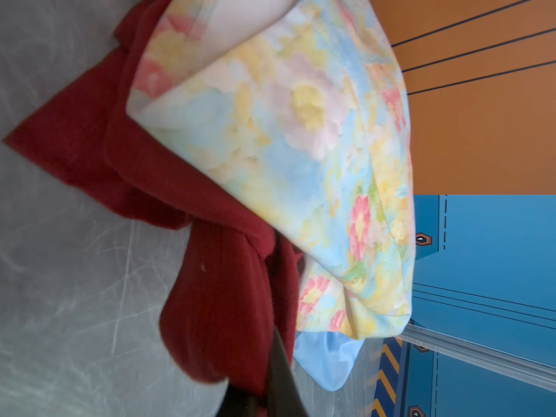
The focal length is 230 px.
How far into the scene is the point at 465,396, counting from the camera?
Relative to the camera, the point at 465,396 sits at a depth of 73 cm.
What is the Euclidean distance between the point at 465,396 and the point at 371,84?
In the real scene, the point at 465,396 and the point at 371,84 are separated by 95 cm, point to point.
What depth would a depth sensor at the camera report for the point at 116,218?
The range from the camera to the point at 116,218 is 13 cm.
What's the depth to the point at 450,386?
From the viewpoint of this photo, the point at 450,386 is 75 cm away.
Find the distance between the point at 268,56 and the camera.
From the viewpoint of this photo, the point at 268,56 is 11 cm away.
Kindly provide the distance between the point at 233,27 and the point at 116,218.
The distance from the point at 233,27 to the point at 116,218 is 11 cm.
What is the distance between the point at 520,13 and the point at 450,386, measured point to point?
A straight line from the point at 520,13 to the point at 450,386 would be 89 cm long.
